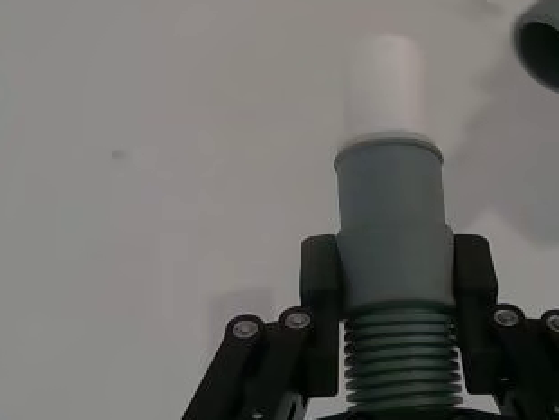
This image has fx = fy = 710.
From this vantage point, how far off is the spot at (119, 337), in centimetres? Somewhere near 30.7 centimetres.
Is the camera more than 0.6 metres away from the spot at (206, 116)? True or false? False
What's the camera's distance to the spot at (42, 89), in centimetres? Roughly 38.8 centimetres.
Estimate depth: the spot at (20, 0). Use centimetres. 42.8 centimetres or so.
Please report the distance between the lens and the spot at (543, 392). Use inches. The depth is 5.3 inches.
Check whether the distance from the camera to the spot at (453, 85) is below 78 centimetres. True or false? True
